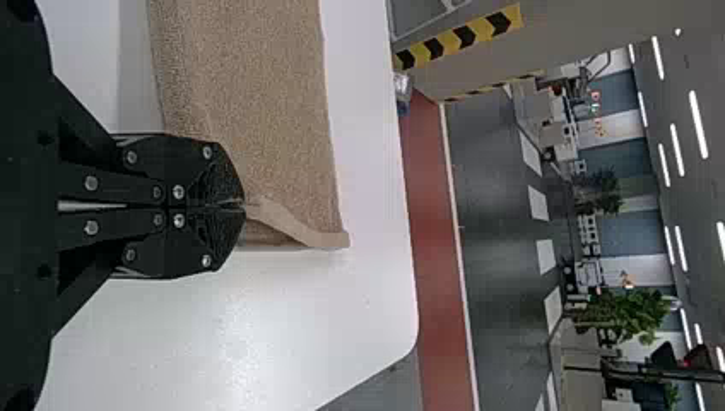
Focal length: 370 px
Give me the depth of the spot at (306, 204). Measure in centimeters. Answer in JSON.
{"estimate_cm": 31.6}
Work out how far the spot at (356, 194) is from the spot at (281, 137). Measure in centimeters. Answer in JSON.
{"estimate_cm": 11.0}
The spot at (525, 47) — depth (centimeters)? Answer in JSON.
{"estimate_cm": 219.7}
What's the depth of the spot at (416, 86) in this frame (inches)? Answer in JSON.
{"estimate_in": 102.6}
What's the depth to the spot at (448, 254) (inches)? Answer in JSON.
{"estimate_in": 110.0}
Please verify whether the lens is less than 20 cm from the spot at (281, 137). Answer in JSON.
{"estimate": false}
